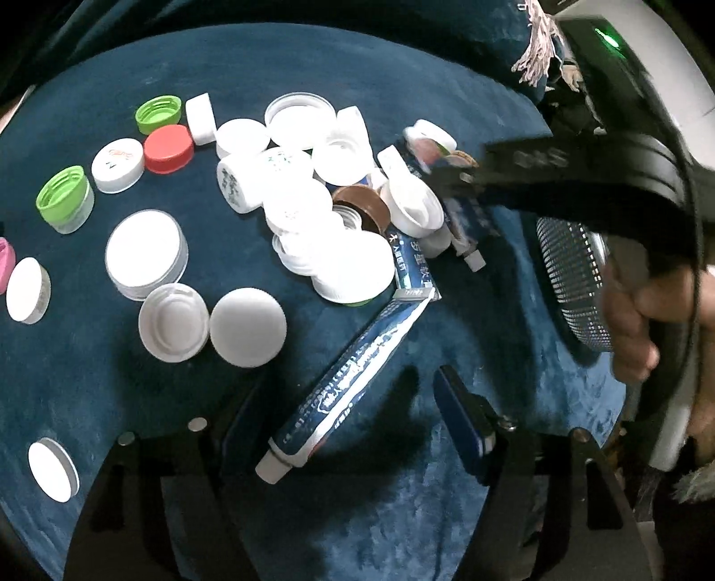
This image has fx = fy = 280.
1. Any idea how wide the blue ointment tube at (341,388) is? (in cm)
Maybe 1.8 cm.
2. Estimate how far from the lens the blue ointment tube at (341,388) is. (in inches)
4.1 in, roughly.
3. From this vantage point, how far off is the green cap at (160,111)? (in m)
It's 0.107 m away.
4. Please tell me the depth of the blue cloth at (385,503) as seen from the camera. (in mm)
I'd estimate 111 mm.
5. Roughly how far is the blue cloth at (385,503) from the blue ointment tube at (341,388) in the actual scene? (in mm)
Approximately 73 mm.
